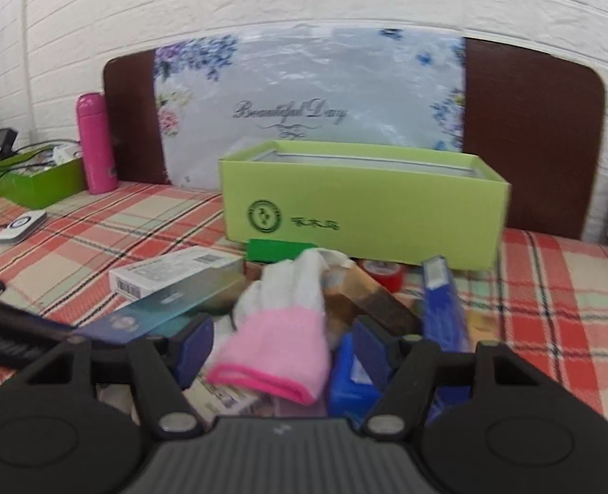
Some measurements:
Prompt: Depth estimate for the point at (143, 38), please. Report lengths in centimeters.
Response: Around 52.1 cm

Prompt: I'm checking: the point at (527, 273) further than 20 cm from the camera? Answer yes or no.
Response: Yes

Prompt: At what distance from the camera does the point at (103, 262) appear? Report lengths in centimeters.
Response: Around 37.0 cm

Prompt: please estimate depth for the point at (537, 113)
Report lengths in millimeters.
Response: Around 358 mm

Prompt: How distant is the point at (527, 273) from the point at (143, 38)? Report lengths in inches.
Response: Around 27.6 in

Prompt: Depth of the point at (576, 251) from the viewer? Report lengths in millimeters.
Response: Around 354 mm

